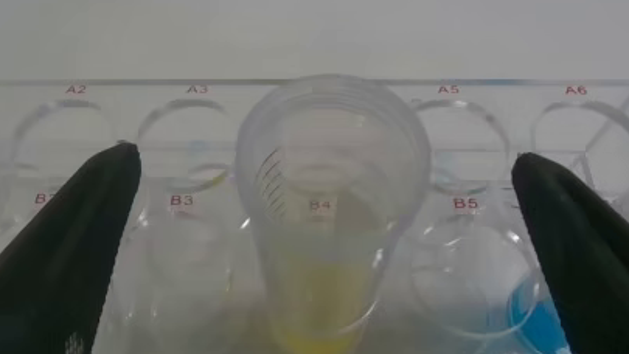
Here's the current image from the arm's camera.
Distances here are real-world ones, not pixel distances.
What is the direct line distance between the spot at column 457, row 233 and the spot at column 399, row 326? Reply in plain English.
Straight-line distance, the spot at column 457, row 233 to the spot at column 399, row 326: 1.5 in.
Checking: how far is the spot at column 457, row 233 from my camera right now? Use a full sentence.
The camera sees the spot at column 457, row 233 at a depth of 7.3 in.
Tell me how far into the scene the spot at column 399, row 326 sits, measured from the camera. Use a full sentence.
The spot at column 399, row 326 sits 7.1 in from the camera.
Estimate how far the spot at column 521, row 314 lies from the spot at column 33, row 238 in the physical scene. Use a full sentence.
The real-world distance between the spot at column 33, row 238 and the spot at column 521, row 314 is approximately 5.2 in.
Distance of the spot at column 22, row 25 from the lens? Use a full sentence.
In camera coordinates, the spot at column 22, row 25 has a depth of 9.8 in.
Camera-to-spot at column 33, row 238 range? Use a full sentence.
From the look of it, the spot at column 33, row 238 is 3.3 in from the camera.
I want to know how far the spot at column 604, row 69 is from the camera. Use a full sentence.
The camera sees the spot at column 604, row 69 at a depth of 9.7 in.
